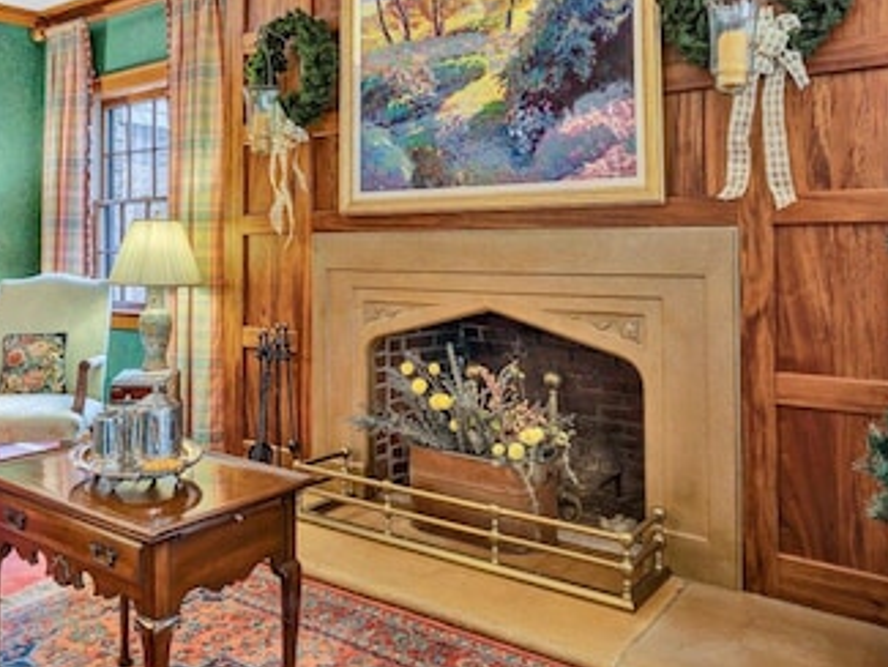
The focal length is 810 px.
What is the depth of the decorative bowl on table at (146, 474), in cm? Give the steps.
Edges: (74, 464), (203, 459)
Real span ≈ 30.3 cm
Span in the image = √((203 − 74)² + (464 − 459)²) = 129 px
Depth = focal length × real span ÷ span in the image = 810 × 30.3 ÷ 129 = 190.3 cm
